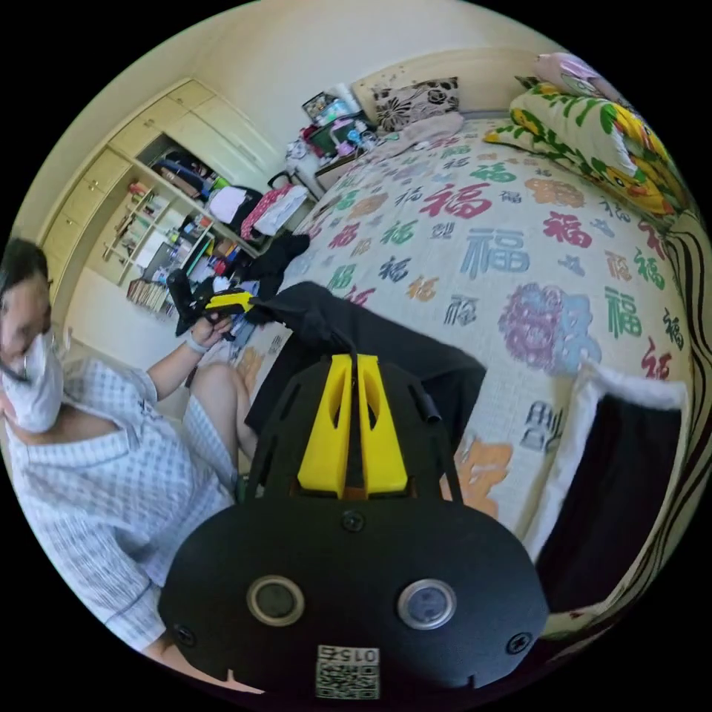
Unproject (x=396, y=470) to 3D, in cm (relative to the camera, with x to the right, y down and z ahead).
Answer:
(1.4, 3.5, 6.2)

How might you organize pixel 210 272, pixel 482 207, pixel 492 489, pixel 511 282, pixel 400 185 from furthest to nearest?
1. pixel 210 272
2. pixel 400 185
3. pixel 482 207
4. pixel 511 282
5. pixel 492 489

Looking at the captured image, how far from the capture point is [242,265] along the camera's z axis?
6.421 ft

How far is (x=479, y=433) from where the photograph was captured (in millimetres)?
249

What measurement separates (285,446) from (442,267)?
43.4 cm

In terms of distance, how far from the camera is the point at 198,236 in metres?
1.602

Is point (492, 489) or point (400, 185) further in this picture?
point (400, 185)

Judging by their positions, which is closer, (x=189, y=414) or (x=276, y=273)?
(x=189, y=414)

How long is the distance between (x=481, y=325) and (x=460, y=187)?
0.490 meters

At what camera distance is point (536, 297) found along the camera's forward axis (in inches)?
10.22

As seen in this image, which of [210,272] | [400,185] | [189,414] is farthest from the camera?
[210,272]

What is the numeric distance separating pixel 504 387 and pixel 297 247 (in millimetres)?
816

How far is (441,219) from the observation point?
43.0 centimetres

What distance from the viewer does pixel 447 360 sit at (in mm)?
305

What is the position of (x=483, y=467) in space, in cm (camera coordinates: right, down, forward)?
(17.6, 14.4, 22.9)

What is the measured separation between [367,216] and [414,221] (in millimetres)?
219

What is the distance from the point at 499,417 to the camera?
0.242 meters

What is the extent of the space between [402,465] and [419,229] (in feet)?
1.836

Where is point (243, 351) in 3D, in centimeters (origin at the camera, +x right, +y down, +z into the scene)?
(-40.8, -3.6, 71.6)

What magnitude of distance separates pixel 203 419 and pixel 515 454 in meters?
0.698

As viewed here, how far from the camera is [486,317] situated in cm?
29.9

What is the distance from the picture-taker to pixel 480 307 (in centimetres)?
31.1

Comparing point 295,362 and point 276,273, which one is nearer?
point 295,362
